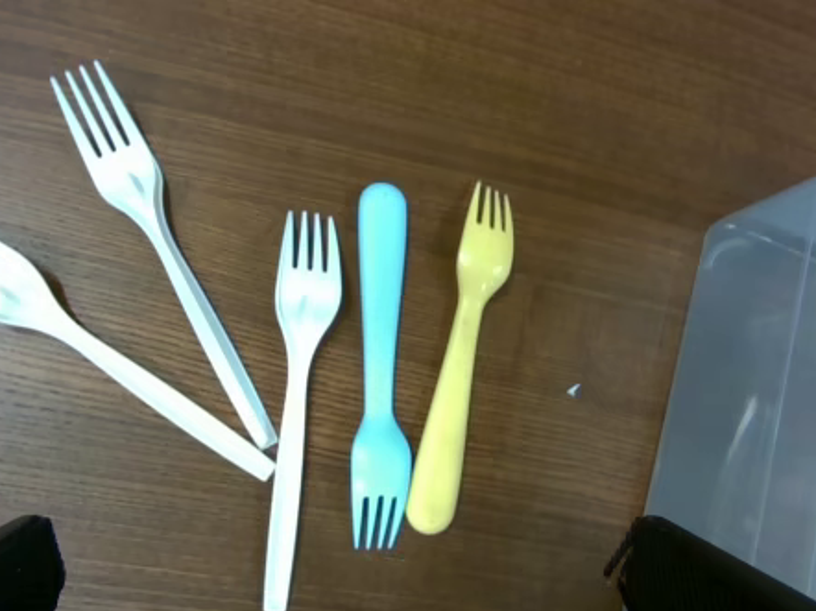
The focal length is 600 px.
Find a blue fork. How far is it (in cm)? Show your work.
Pixel: (379, 460)
Endpoints: (381, 183), (381, 549)
Apparent size = 549 - 183 = 366 px
Physical size ≈ 15.7 cm
Distance = focal length · physical size / apparent size = 600 · 15.7 / 366 = 25.7 cm
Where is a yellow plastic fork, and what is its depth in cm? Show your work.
Pixel: (486, 240)
Endpoints: (428, 532), (498, 194)
Apparent size = √((498 - 428)² + (532 - 194)²) = 345 px
Physical size ≈ 15.6 cm
Distance = focal length · physical size / apparent size = 600 · 15.6 / 345 = 27.1 cm
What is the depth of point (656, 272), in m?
0.295
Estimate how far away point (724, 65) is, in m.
0.321
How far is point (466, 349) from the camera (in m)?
0.265
